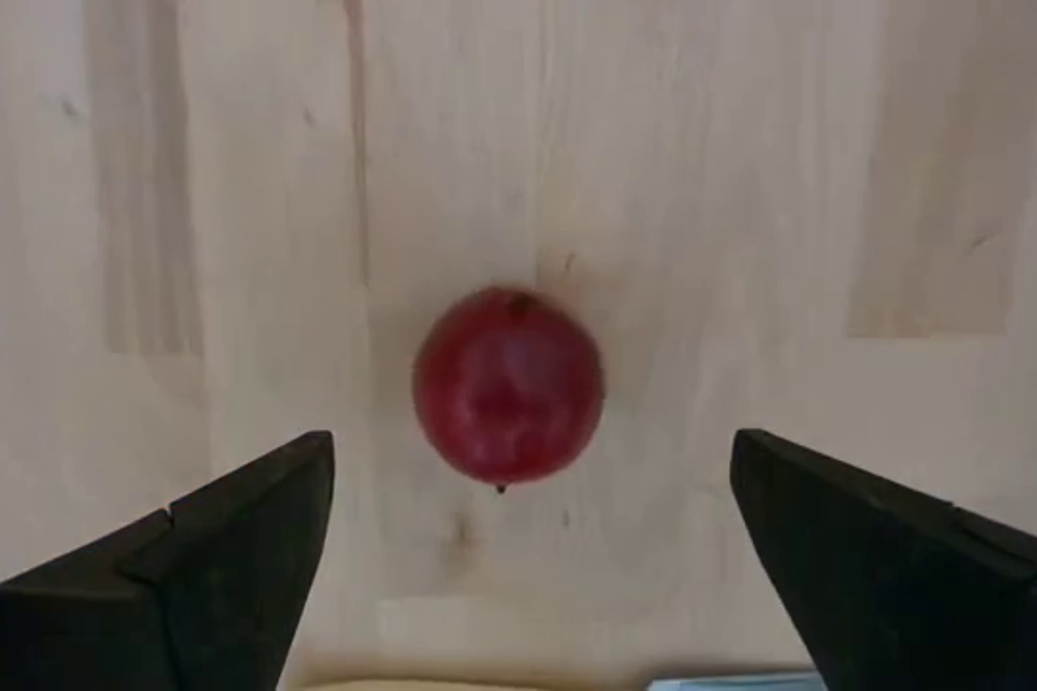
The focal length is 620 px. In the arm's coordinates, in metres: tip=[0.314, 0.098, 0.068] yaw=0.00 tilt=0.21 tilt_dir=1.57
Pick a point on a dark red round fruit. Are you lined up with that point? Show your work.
Dark red round fruit: at (507, 411)
Spot straight below the gripper: (517, 407)
Error right in the image ~ -0.002 m
Error up in the image ~ -0.001 m
Image right, in the arm's axes = (cos(yaw), sin(yaw)) = (cos(0.00), sin(0.00)) = (1.000, 0.000)
Image up, in the arm's axes = (-sin(yaw), cos(yaw)) = (0.000, 1.000)
Move = error right * image right + error up * image up = -0.002 * (1.000, 0.000) + (-0.001) * (0.000, 1.000) = (-0.002, -0.001) m
Target = tip + move = (0.314, 0.098) + (-0.002, -0.001) = (0.312, 0.097) m
Distance to move = sqrt((-0.002)**2 + (-0.001)**2) = 0.002 m
Lined up (within 0.02 m)? 0.002 < 0.02, so yes
